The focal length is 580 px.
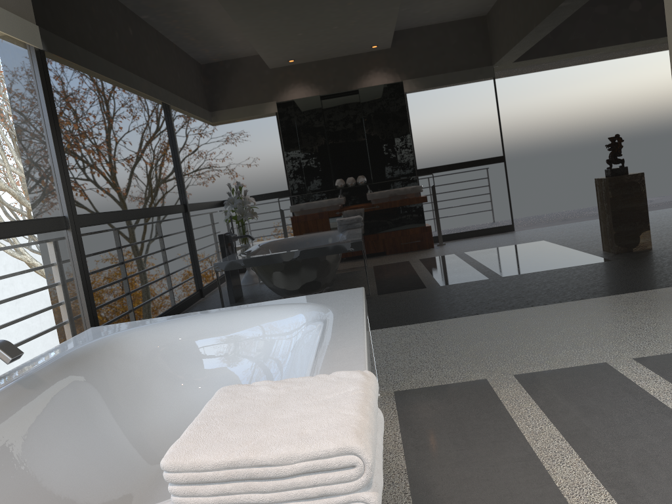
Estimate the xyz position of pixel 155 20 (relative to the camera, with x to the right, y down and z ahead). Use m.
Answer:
(-1.17, -1.47, 3.78)

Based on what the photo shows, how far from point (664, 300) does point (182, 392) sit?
2.86 m

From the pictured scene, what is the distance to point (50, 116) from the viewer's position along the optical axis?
384 cm

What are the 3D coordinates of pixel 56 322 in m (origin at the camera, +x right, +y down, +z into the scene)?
(-3.29, 0.90, 6.83)

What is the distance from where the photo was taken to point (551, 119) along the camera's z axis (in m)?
3.74

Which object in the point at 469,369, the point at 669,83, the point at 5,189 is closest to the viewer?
the point at 469,369

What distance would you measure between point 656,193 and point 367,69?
204cm

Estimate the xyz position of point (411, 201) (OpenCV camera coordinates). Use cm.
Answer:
(50, -30, 383)

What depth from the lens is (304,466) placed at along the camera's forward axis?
31.2 inches

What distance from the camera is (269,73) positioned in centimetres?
379

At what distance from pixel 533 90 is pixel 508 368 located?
1.89 m

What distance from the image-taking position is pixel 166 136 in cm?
386

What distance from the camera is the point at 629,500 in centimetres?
160

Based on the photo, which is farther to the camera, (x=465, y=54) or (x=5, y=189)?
(x=5, y=189)

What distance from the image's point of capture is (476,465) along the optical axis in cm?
192

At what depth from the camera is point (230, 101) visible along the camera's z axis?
3815mm

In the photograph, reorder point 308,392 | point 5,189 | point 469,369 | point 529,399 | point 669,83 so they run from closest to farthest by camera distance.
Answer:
point 308,392 → point 529,399 → point 469,369 → point 669,83 → point 5,189

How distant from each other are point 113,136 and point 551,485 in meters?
3.34

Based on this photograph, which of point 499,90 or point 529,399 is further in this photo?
point 499,90

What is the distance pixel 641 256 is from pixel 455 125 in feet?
4.88

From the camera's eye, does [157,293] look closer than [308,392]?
No

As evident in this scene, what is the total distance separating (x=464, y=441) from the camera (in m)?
2.10

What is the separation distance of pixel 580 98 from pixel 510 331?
1577 mm
